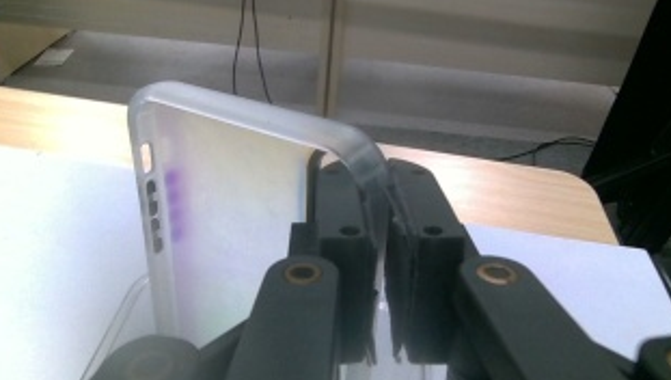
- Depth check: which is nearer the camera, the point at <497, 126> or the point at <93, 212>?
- The point at <93, 212>.
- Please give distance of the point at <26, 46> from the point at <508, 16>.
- 169.8 cm.
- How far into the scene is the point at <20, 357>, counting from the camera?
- 20.9 cm.
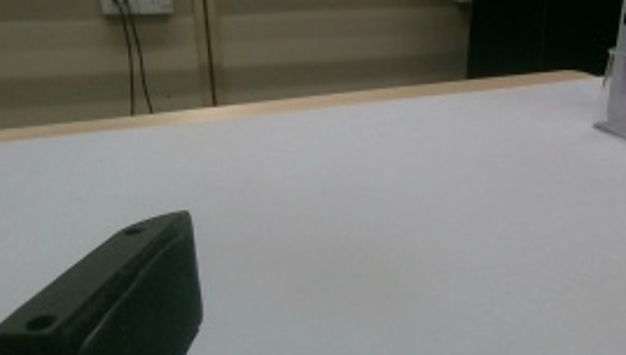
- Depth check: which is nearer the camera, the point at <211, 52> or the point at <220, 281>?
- The point at <220, 281>.
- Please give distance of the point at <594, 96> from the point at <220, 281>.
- 47.3 cm.
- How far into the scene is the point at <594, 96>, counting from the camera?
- 53.1 cm.
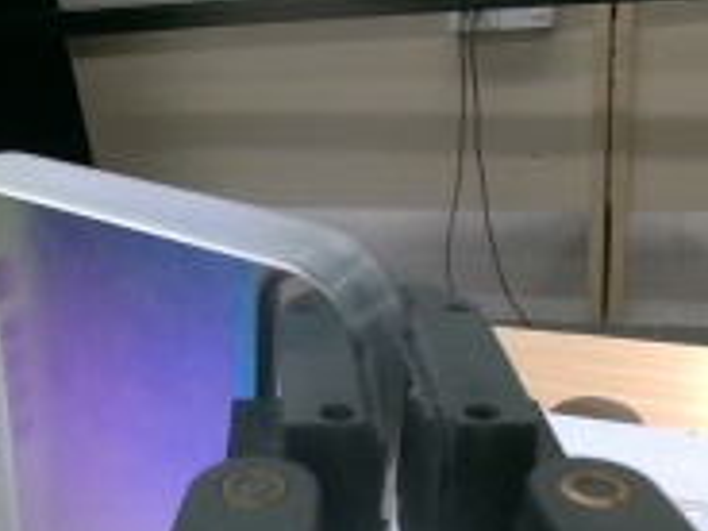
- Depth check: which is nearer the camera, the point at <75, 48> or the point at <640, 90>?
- The point at <640, 90>.
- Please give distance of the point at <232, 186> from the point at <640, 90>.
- 79.0 cm.
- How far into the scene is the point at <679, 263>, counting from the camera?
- 175.4 cm.
